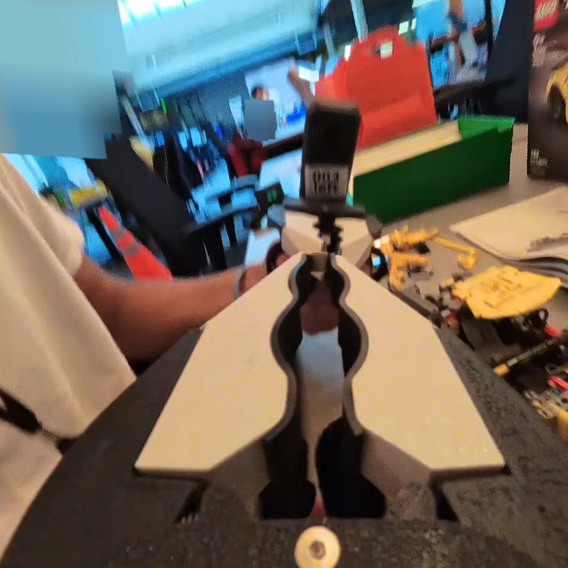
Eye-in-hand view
Query: the depth at the point at (x=419, y=418)?
Result: I'd say 0.069m.
Query: Looking at this photo, what's the depth of the point at (x=477, y=230)?
Result: I'd estimate 0.498m.
Query: From where the camera stands, is the point at (x=459, y=111) or the point at (x=439, y=226) closer?
Result: Going with the point at (x=439, y=226).
Query: what is distance of the point at (x=75, y=367) to the camera
Result: I'd estimate 0.349m.
Query: At what distance from the camera does the point at (x=487, y=408) appear?
Result: Estimated at 0.069m.
Query: What's the straight distance from the point at (x=75, y=367) over to the point at (x=477, y=230)?
Result: 0.504m
Query: How far is the point at (x=439, y=226) from the point at (x=74, y=356)?
Result: Close to 0.504m.
Query: What's the distance to the point at (x=74, y=356) from the camera position?
Result: About 0.350m from the camera.
